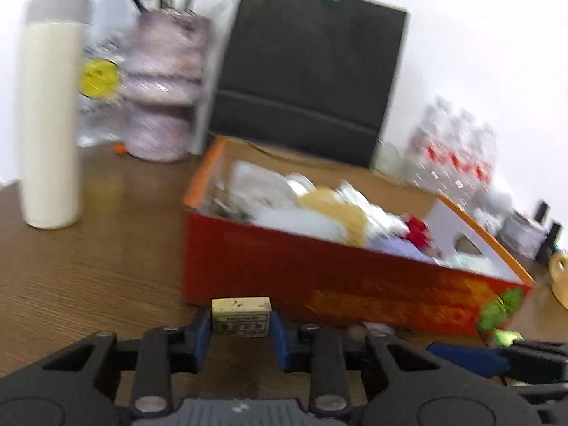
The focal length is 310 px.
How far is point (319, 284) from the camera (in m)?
0.193
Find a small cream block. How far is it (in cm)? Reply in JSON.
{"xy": [241, 317], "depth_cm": 13.6}
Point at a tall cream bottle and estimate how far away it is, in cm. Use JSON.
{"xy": [50, 127], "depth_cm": 20.8}
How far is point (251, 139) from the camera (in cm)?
43.0
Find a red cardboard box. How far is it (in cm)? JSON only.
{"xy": [325, 275], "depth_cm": 18.9}
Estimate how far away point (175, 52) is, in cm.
37.0
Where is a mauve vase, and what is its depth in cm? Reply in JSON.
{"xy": [165, 94], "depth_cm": 39.9}
